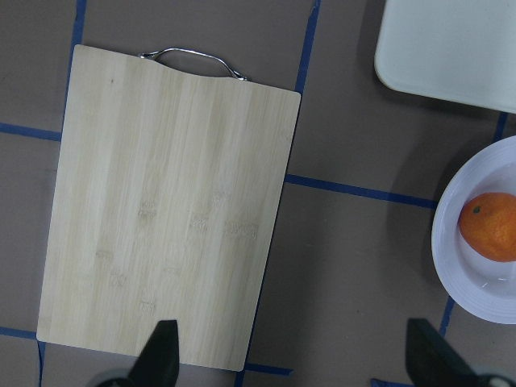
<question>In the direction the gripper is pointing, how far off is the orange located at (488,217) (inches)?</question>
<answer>About 9.2 inches</answer>
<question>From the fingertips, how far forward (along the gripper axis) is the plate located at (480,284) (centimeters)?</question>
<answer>About 27.1 centimeters</answer>
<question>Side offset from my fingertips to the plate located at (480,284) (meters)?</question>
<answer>Right by 0.248 meters</answer>
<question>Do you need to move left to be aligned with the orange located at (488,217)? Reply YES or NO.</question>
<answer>NO</answer>
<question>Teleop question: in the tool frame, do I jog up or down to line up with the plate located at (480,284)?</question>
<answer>Down</answer>
